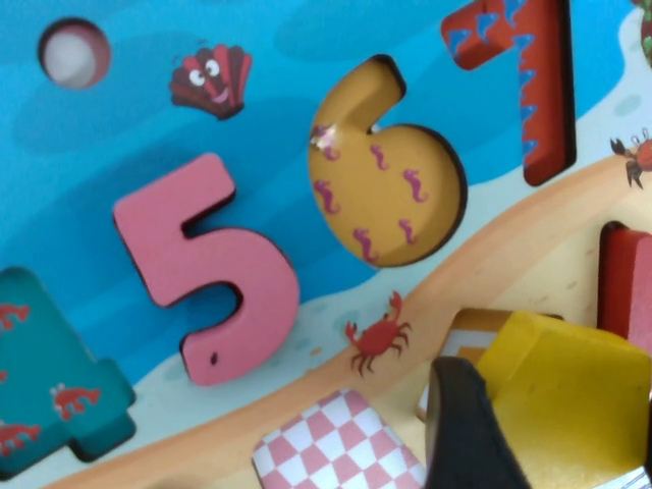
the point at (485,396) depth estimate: 9.7 cm
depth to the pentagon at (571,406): 11.0 cm
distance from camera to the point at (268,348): 11.3 cm
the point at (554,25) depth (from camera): 12.5 cm
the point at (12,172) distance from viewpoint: 10.8 cm
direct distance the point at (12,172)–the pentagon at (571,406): 10.6 cm
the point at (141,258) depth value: 10.7 cm
